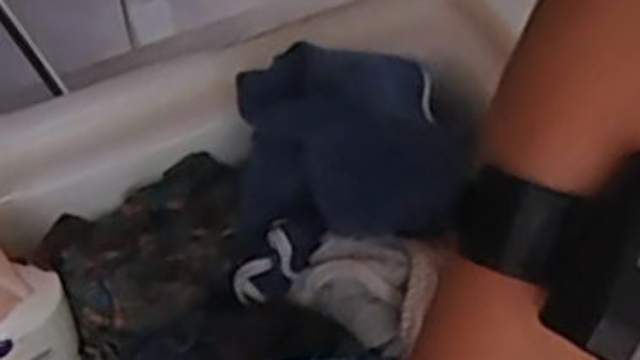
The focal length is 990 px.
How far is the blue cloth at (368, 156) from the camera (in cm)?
55.5
